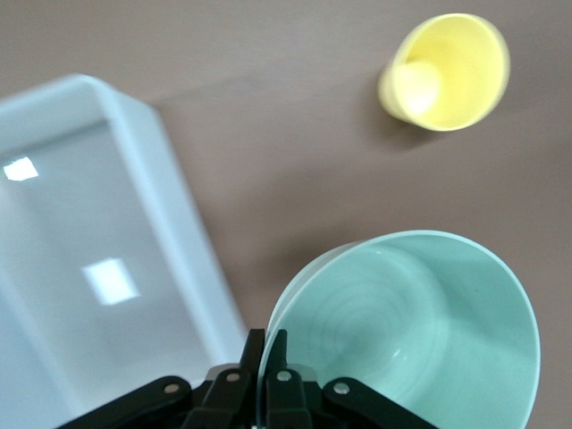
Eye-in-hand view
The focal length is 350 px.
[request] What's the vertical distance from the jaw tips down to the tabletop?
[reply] About 19.0 cm.
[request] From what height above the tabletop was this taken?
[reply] About 33.3 cm.
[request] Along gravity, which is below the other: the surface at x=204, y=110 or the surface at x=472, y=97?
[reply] The surface at x=204, y=110.
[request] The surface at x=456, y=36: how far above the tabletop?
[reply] About 4.9 cm.
